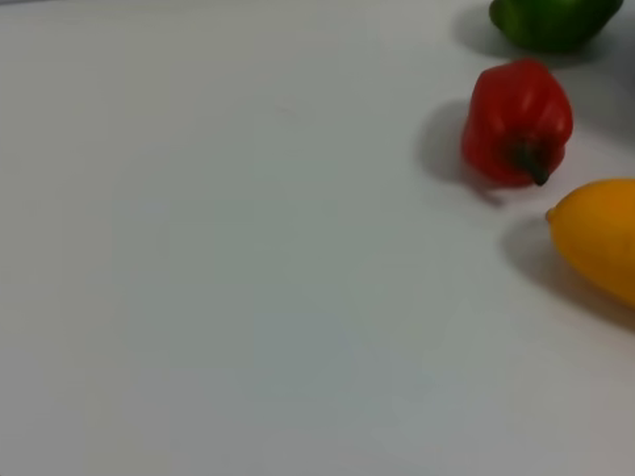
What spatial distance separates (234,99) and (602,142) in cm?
21.5

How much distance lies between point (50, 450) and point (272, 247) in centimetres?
13.9

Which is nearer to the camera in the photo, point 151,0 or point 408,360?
point 408,360

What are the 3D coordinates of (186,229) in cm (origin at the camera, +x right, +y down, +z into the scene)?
(-6.8, -0.4, 41.4)

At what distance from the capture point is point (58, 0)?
0.581 metres

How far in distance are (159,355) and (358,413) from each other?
94 mm

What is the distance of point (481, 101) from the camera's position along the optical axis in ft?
1.335

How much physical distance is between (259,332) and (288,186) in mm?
98

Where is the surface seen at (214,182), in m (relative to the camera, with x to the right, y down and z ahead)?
(-0.056, -0.030, 0.437)

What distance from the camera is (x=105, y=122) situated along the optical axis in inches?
18.83

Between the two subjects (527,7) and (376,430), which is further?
(527,7)

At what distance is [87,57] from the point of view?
528 millimetres

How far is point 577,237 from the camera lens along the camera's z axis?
34.9 centimetres

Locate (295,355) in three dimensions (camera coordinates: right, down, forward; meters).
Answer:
(-0.010, 0.052, 0.355)

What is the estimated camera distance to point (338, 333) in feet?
1.188

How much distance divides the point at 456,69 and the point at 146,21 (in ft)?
0.703

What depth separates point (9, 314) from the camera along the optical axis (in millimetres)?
382

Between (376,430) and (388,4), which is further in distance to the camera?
(388,4)

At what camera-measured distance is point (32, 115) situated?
1.599ft

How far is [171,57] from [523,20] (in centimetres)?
22.1

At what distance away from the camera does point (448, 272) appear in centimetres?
38.3
